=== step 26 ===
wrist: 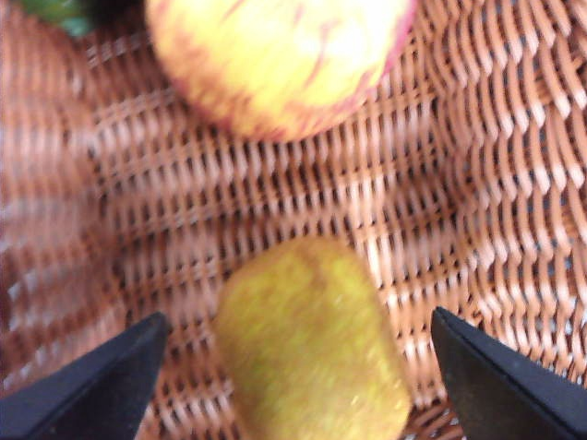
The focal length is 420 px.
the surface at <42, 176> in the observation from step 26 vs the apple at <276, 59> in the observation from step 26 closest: apple at <276, 59> in the observation from step 26
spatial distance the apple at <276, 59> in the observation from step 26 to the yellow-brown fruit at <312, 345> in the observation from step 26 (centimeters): 7.2
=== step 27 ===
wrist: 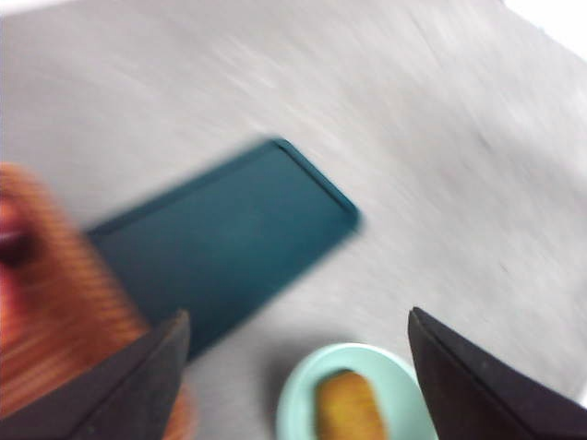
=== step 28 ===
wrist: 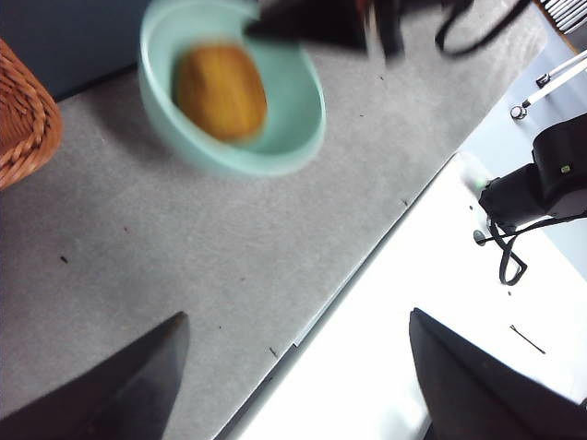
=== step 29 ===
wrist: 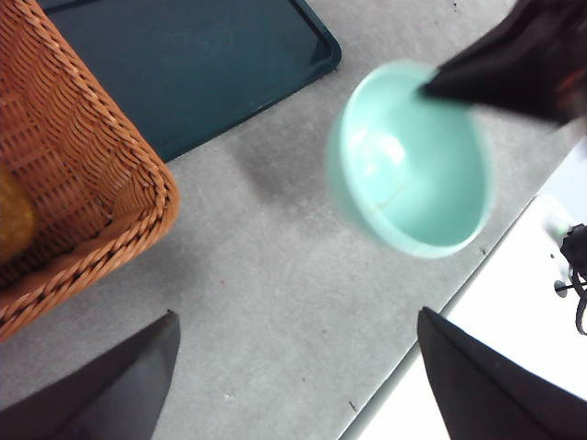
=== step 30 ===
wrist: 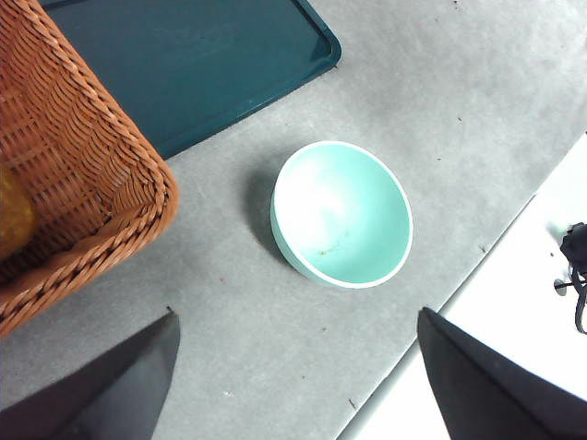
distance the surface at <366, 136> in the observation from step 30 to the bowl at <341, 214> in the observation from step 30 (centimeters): 9.5
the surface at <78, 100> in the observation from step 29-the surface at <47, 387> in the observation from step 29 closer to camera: surface at <47, 387> in the observation from step 29
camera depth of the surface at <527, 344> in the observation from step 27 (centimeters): 42.0
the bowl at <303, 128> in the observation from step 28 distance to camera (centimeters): 33.2
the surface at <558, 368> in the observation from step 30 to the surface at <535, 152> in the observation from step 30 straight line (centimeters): 26.2
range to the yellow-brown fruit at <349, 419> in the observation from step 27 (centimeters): 31.5
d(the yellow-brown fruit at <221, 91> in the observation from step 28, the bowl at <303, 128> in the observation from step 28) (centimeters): 7.0
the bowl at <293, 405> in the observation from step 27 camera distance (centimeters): 35.0
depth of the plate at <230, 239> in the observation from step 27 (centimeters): 42.5
